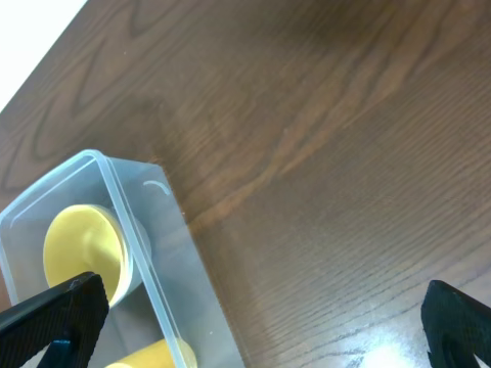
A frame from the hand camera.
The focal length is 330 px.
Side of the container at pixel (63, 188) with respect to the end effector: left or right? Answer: The answer is left.
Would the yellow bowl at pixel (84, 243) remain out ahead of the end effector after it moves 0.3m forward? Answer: No
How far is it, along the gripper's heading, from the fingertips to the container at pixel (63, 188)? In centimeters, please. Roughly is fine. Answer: Approximately 23cm.
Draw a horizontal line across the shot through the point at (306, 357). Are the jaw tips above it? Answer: Yes.
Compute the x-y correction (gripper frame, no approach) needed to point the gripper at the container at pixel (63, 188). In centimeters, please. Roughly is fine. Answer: To center the container at pixel (63, 188) on the tool axis, the gripper moves 20cm left and 7cm down.
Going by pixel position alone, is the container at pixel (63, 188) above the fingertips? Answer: Yes.
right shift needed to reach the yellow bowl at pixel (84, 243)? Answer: No
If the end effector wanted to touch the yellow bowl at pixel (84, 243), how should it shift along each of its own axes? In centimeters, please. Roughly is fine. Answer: The gripper should go 20cm left, 14cm down and 23cm forward.
